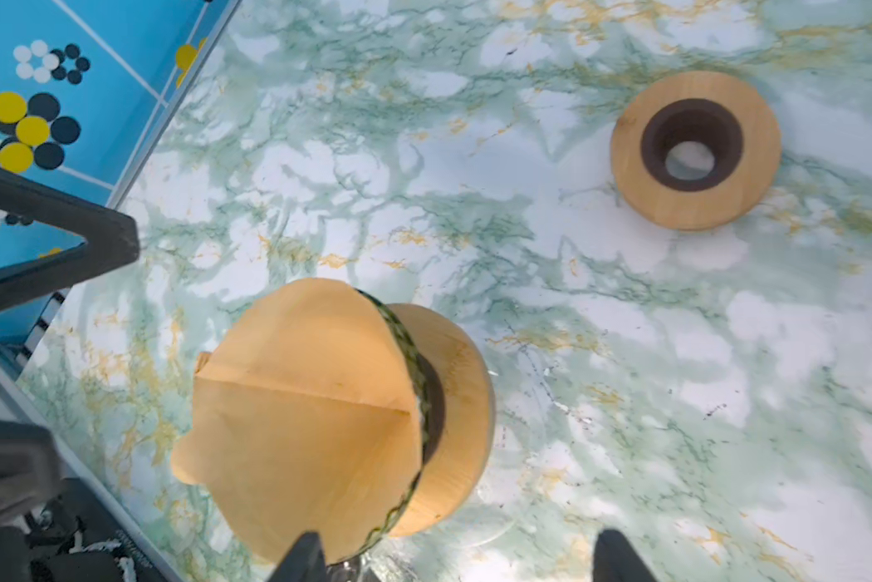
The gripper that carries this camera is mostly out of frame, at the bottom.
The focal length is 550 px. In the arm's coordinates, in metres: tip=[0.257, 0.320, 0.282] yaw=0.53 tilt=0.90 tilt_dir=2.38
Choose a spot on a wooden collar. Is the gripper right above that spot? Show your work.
Wooden collar: at (455, 416)
Going straight down, the gripper lands at: (603, 504)
Gap right in the image ~ -0.049 m
Gap up in the image ~ 0.038 m
Image right, in the arm's axes = (cos(yaw), sin(yaw)) = (cos(0.53), sin(0.53)) = (0.863, 0.506)
Image up, in the arm's axes = (-sin(yaw), cos(yaw)) = (-0.506, 0.863)
Move = gap right * image right + gap up * image up = -0.049 * (0.863, 0.506) + 0.038 * (-0.506, 0.863) = (-0.062, 0.008) m
New position = tip + move = (0.257, 0.320) + (-0.062, 0.008) = (0.195, 0.328) m
Length of the move = sqrt((-0.062)**2 + 0.008**2) = 0.063 m
Lined up (within 0.02 m)? 0.063 >= 0.02, so no
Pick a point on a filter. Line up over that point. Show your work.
Filter: at (306, 424)
Going straight down, the gripper lands at: (603, 504)
Gap right in the image ~ -0.111 m
Gap up in the image ~ 0.035 m
Image right, in the arm's axes = (cos(yaw), sin(yaw)) = (cos(0.53), sin(0.53)) = (0.863, 0.506)
Image up, in the arm's axes = (-sin(yaw), cos(yaw)) = (-0.506, 0.863)
Move = gap right * image right + gap up * image up = -0.111 * (0.863, 0.506) + 0.035 * (-0.506, 0.863) = (-0.114, -0.026) m
New position = tip + move = (0.257, 0.320) + (-0.114, -0.026) = (0.143, 0.294) m
Length of the move = sqrt((-0.114)**2 + (-0.026)**2) = 0.117 m
Lined up already (within 0.02 m)? 0.117 >= 0.02, so no
